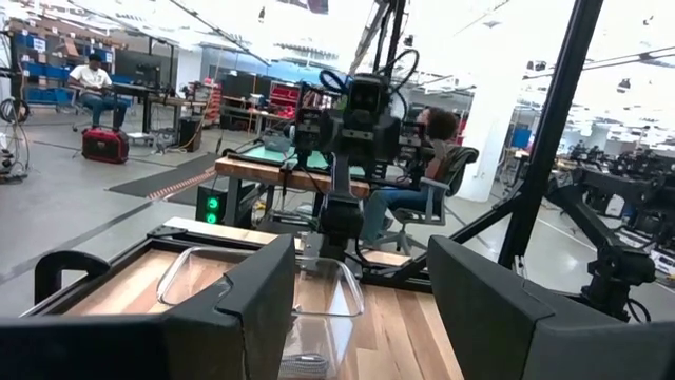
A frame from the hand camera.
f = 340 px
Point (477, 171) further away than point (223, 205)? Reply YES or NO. YES
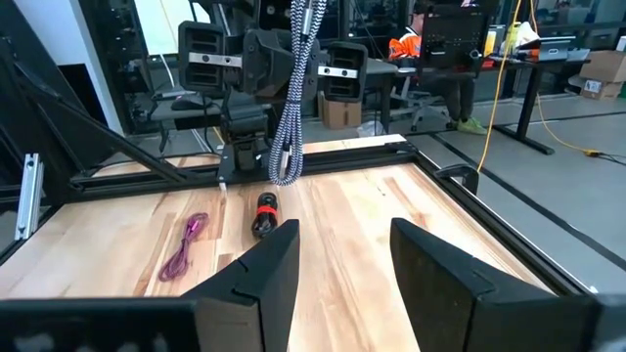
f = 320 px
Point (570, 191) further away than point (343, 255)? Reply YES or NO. YES
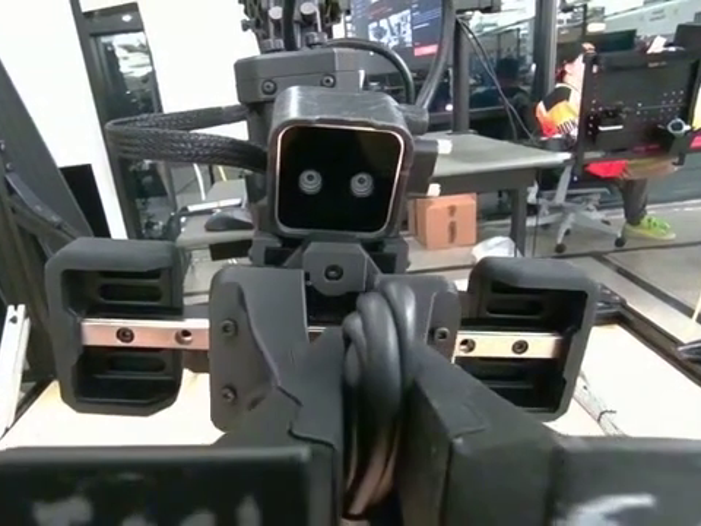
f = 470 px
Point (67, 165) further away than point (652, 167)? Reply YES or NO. YES
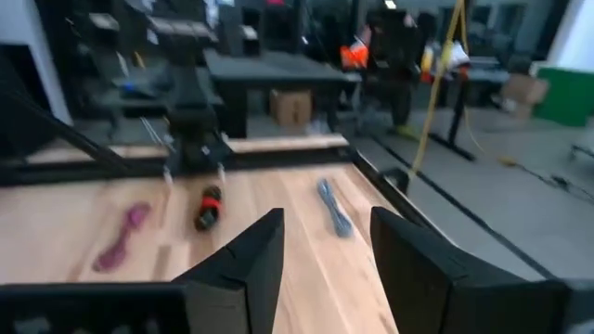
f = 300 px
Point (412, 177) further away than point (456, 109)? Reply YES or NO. NO
